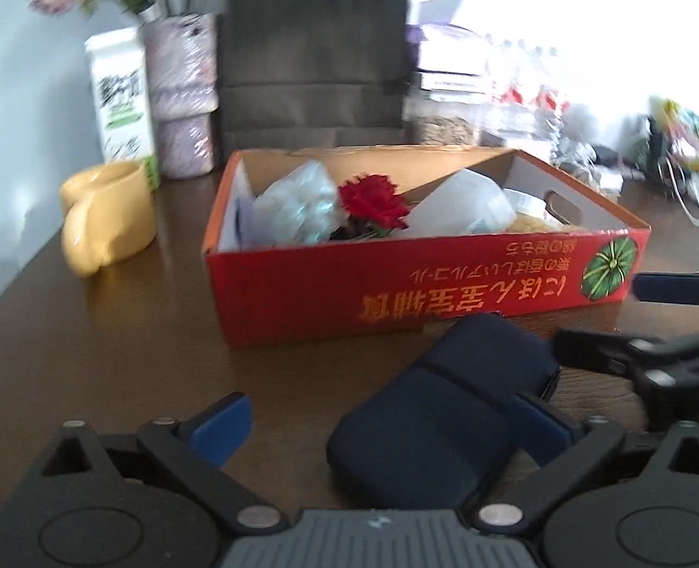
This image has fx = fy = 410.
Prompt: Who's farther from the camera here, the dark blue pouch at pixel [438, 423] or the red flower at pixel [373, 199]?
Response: The red flower.

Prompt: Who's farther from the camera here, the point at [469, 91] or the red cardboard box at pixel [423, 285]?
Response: The point at [469, 91].

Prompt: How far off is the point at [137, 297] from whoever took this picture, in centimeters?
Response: 30.7 centimeters.

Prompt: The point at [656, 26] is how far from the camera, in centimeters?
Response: 55.9 centimeters.

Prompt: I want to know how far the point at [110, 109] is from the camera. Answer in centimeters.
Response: 43.7 centimeters.

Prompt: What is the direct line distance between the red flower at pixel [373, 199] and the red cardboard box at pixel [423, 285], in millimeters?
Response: 85 millimeters.

